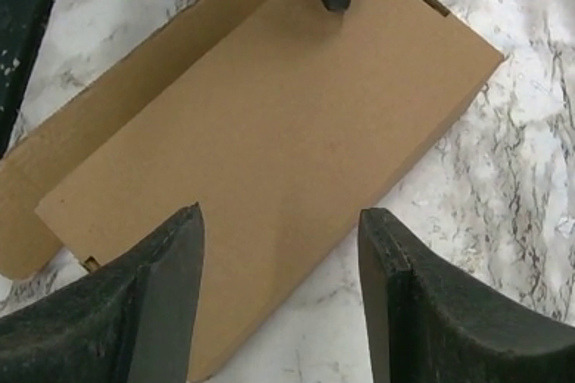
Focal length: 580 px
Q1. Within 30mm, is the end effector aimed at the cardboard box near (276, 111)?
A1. No

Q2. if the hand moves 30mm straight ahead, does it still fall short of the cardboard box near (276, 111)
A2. Yes

